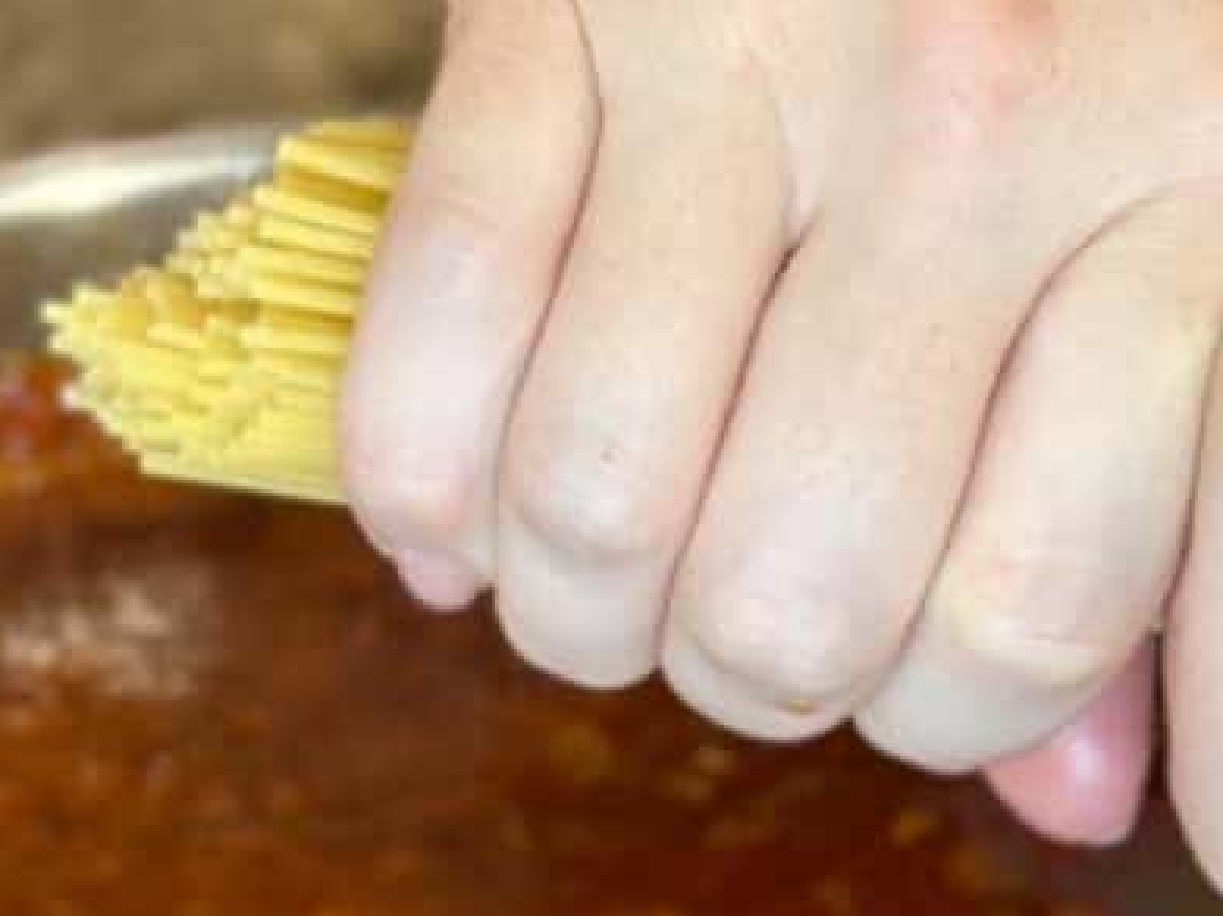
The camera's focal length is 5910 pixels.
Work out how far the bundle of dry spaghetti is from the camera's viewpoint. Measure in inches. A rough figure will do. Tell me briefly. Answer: Around 21 in.
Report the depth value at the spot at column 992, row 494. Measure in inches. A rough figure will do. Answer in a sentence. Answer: The spot at column 992, row 494 sits about 19 in away.
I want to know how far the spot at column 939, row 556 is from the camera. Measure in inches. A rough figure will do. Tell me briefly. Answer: Estimated at 19 in.
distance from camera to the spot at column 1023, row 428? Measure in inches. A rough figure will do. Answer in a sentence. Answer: I'd say 19 in.
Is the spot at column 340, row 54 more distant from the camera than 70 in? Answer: no
